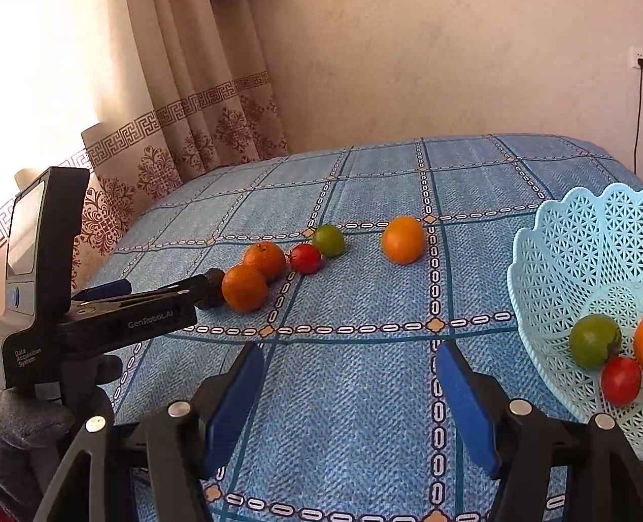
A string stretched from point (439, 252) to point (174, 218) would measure 15.5 in.
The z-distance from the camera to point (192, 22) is 24.0 in.
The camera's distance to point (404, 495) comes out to 4.7 in.
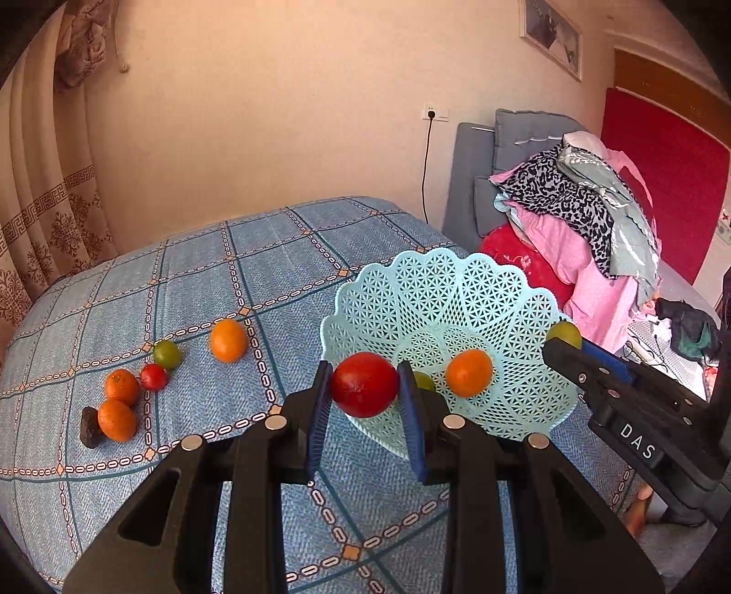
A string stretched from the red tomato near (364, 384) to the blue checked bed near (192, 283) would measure 12.7 in.
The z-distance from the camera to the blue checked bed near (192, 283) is 12.9 in.
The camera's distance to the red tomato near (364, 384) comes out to 4.2 in.
